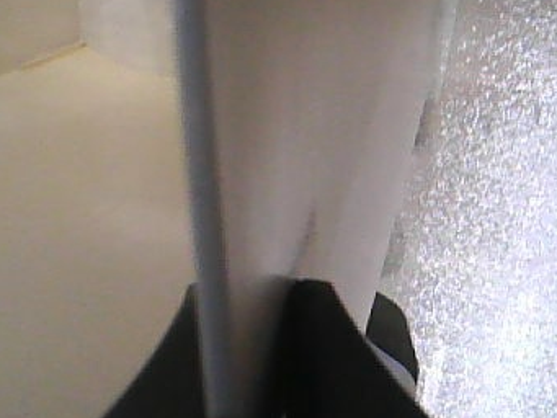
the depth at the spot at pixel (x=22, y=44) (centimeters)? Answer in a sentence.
Along the camera's viewing axis, the spot at pixel (x=22, y=44) is 52.0 centimeters out.
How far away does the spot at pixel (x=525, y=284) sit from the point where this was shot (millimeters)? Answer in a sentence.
The spot at pixel (x=525, y=284) sits 717 millimeters from the camera.
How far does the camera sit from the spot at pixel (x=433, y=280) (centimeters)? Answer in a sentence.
The distance between the lens and the spot at pixel (x=433, y=280) is 73.7 centimeters.
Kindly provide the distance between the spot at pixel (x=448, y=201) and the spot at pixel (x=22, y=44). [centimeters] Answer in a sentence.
Measured point to point, the spot at pixel (x=448, y=201) and the spot at pixel (x=22, y=44) are 38.8 centimeters apart.
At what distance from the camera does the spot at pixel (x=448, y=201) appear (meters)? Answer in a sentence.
Looking through the camera, the spot at pixel (x=448, y=201) is about 0.720 meters away.
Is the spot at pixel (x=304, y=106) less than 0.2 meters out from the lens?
Yes.
